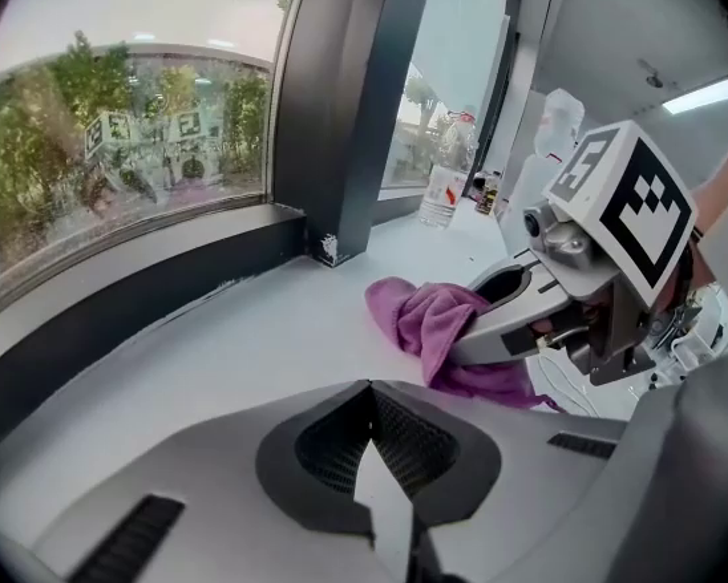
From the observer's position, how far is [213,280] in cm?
14.8

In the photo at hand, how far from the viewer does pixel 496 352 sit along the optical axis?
0.110 m

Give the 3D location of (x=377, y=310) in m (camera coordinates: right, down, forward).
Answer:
(0.012, 0.016, 0.170)

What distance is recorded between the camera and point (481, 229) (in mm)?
621

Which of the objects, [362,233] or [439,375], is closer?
[439,375]

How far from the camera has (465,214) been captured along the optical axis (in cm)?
75.8

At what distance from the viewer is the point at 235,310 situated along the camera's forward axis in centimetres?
15.4

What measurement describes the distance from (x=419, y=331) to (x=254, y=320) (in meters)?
0.131

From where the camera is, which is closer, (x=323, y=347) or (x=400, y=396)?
(x=400, y=396)

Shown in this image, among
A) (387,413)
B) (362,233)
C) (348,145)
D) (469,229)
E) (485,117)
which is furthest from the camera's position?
(485,117)

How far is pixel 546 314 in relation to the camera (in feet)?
0.279

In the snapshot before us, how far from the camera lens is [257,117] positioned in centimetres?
16.8

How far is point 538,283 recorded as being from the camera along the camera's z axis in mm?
102

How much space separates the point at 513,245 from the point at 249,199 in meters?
1.495

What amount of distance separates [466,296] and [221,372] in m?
0.184

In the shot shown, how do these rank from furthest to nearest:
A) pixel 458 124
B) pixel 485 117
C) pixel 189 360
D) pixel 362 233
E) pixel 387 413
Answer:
pixel 485 117
pixel 458 124
pixel 362 233
pixel 189 360
pixel 387 413

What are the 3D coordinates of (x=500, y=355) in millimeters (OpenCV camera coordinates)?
(85, 41, 109)

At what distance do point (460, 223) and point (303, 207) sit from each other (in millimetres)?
550

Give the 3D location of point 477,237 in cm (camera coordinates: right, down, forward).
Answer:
(32.6, -15.5, 52.0)

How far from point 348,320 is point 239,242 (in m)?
0.118

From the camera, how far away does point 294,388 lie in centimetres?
12.3

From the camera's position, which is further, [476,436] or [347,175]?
[347,175]

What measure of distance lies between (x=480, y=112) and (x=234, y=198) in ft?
5.822
